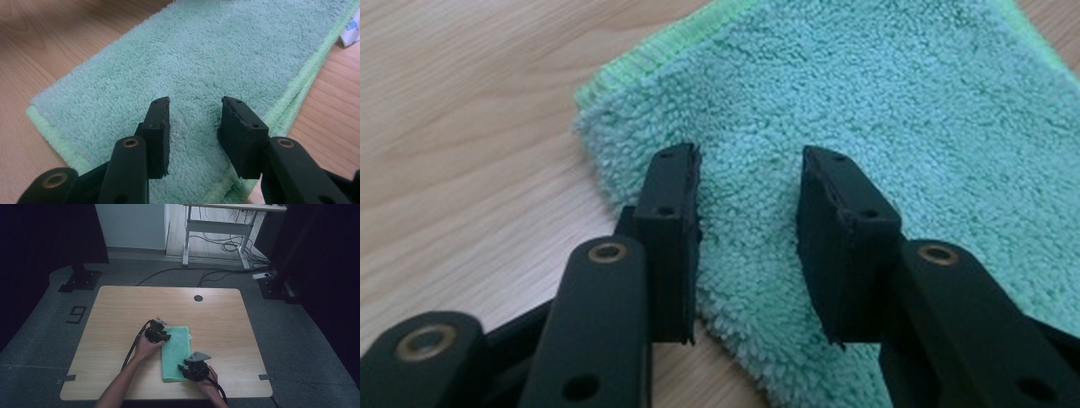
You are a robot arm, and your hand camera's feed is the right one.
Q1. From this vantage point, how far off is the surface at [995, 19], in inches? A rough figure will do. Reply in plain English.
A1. Measured from the camera, the surface at [995, 19] is 5 in away.

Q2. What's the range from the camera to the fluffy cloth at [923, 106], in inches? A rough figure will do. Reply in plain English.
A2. Relative to the camera, the fluffy cloth at [923, 106] sits at a depth of 5 in.

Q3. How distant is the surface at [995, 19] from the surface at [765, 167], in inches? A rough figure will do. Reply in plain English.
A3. The distance of the surface at [765, 167] from the surface at [995, 19] is about 3 in.

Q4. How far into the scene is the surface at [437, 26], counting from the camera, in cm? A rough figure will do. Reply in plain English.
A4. The estimated depth of the surface at [437, 26] from the camera is 12 cm.

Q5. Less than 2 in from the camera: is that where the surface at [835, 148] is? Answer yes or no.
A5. no

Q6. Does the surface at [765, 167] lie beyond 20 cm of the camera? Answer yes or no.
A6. no

